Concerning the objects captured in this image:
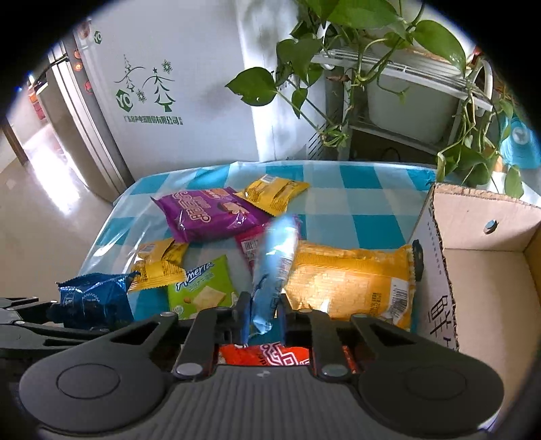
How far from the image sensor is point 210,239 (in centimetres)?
25.7

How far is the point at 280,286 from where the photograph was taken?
126 mm

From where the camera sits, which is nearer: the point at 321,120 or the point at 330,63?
the point at 330,63

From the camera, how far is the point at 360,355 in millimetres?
66

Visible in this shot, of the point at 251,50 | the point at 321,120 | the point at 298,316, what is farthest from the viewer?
the point at 321,120

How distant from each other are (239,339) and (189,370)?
39 millimetres

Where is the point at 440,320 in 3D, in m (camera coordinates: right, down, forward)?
(0.124, 0.062, 0.136)

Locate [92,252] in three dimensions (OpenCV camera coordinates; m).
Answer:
(-0.232, 0.029, 0.283)

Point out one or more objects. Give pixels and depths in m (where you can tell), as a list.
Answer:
- cardboard box (487, 237)
- pale blue packet (276, 261): 0.130 m
- flat orange packet (352, 278): 0.177 m

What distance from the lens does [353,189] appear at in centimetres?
32.0

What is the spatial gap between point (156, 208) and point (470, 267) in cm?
39.4

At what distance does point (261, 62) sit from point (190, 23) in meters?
0.113

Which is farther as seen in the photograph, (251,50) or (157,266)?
(251,50)

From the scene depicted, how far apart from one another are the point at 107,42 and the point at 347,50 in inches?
17.57

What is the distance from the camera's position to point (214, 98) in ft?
1.059

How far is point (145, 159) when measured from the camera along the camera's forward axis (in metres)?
0.573

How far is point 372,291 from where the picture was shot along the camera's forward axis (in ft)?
0.560

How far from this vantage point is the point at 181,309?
0.203 meters
